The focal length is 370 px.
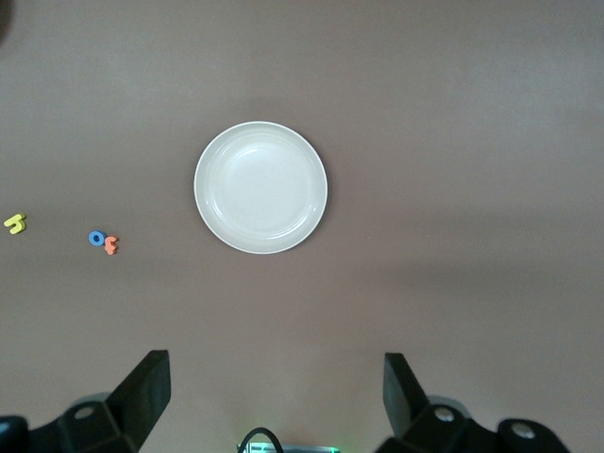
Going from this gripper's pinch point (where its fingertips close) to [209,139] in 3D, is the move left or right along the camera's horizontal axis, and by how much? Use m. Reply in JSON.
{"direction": "left", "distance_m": 0.132}

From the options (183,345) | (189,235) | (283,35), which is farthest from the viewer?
(183,345)

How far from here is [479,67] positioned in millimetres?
515

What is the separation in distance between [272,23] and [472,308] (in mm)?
542

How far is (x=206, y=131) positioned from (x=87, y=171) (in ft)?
0.66

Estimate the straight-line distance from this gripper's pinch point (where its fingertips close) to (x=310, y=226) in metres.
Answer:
0.41

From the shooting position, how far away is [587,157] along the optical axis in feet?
1.77

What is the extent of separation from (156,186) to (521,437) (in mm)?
571

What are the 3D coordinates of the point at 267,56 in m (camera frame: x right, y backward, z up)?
(-0.053, -0.519, 0.245)

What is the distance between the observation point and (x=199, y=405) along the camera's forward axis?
0.68m

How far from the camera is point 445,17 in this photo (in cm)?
50.0

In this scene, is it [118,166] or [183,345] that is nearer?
[118,166]

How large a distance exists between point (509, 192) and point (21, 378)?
0.91 meters

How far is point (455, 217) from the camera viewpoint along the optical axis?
0.57m

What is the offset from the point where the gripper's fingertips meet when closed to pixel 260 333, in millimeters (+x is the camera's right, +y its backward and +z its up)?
(-66, -468, -123)

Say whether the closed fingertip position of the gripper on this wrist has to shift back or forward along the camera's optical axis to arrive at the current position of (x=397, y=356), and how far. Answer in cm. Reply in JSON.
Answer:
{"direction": "back", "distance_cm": 2.2}

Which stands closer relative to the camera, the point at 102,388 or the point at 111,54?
the point at 111,54

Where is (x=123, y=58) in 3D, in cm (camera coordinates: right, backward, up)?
(-26.3, -52.5, 24.5)

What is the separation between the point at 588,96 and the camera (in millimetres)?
520

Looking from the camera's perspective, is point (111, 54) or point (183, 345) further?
point (183, 345)

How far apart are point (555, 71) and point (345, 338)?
514 millimetres

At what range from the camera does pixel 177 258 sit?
1.973 ft

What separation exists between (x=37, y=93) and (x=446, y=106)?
1.993 feet

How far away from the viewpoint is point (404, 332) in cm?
62.3

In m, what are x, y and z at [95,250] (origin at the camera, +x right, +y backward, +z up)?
(-0.346, -0.602, -0.038)

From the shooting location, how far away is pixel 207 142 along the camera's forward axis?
0.55 meters

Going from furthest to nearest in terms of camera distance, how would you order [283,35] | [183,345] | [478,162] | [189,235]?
[183,345], [189,235], [478,162], [283,35]
